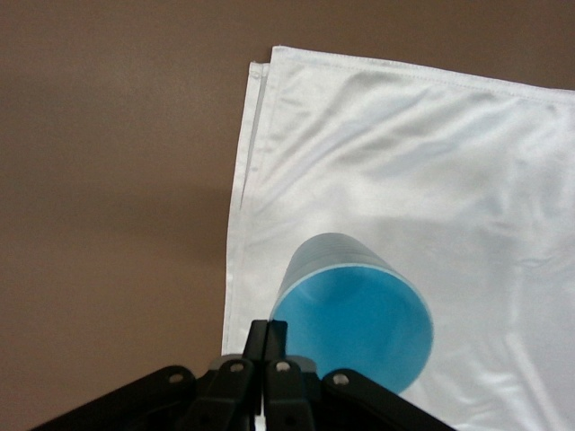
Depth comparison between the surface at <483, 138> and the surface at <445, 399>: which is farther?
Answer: The surface at <445, 399>.
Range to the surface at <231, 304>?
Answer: Roughly 35.4 centimetres.
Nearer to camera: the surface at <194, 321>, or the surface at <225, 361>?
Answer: The surface at <225, 361>.
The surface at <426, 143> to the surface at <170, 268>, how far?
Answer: Roughly 26.9 centimetres.
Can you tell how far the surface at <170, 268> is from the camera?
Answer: Roughly 34.8 centimetres.
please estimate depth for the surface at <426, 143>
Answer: Roughly 30.3 centimetres.
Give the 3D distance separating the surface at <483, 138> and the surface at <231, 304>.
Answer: Roughly 28.2 centimetres.
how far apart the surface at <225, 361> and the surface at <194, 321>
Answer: Roughly 25.2 centimetres.
